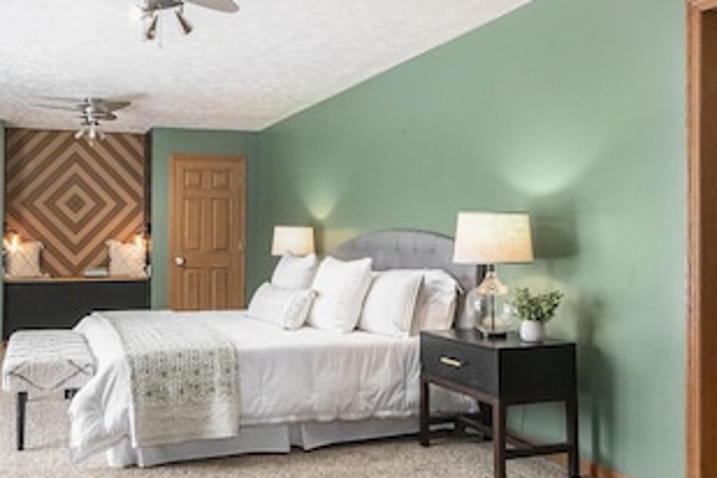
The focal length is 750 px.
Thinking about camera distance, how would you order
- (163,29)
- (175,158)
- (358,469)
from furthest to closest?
(175,158)
(163,29)
(358,469)

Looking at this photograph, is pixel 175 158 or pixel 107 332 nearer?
pixel 107 332

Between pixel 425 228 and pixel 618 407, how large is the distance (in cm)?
188

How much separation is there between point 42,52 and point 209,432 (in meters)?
2.86

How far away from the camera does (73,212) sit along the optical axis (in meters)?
8.25

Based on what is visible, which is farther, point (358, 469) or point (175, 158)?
point (175, 158)

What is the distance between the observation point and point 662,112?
3.55 m

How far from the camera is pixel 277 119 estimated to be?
7.92 metres

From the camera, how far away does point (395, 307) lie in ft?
15.2

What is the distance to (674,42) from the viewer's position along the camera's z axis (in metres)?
3.50

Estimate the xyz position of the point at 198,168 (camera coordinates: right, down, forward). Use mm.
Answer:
(-1842, -809, 8371)

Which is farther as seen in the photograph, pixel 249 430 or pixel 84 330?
pixel 84 330

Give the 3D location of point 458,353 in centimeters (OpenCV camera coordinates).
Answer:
(48, 58, 394)

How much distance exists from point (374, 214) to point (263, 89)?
1.49 metres

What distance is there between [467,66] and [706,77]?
1.67 metres

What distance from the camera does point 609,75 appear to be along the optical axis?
12.5 ft

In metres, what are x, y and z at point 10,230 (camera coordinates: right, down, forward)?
(-3.89, -0.09, 7.88)

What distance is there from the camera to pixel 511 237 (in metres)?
3.95

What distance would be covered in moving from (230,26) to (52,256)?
4837 millimetres

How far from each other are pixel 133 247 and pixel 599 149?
232 inches

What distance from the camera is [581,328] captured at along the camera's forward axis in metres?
4.01

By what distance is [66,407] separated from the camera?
4805 mm

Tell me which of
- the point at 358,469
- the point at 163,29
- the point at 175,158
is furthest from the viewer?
the point at 175,158
